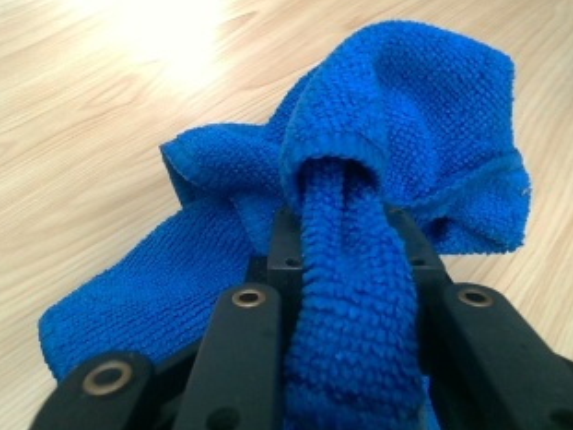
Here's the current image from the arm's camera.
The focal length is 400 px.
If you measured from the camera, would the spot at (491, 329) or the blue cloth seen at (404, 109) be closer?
The closer one is the spot at (491, 329).

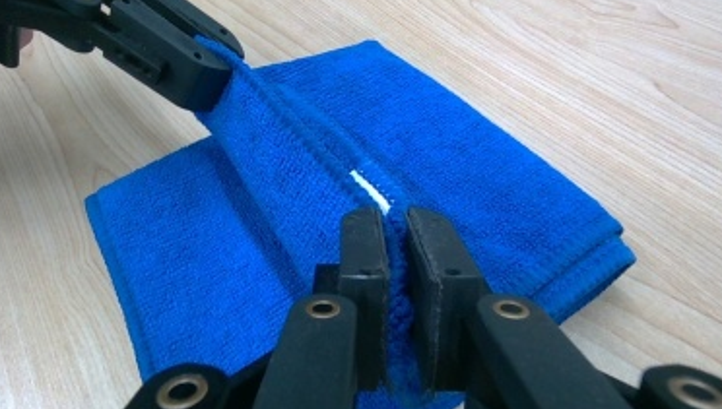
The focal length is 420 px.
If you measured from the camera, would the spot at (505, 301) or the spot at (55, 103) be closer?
The closer one is the spot at (505, 301).

